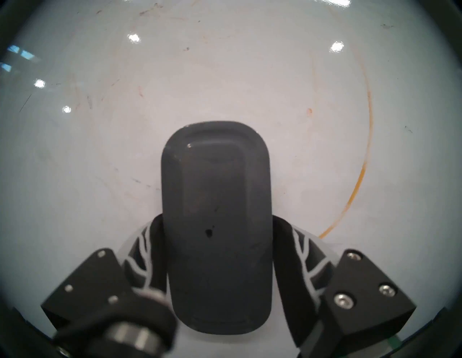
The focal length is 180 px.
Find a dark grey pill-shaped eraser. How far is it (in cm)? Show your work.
Location: (215, 163)
Edges: (164, 230), (272, 226)
Size in the image = √((272 - 164)² + (230 - 226)²) = 108 px
Real size ≈ 5.8 cm
Depth = focal length · real size / size in the image = 180 · 5.8 / 108 = 9.7 cm
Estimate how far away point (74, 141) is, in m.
0.114
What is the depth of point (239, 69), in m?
0.109
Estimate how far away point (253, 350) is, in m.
0.114
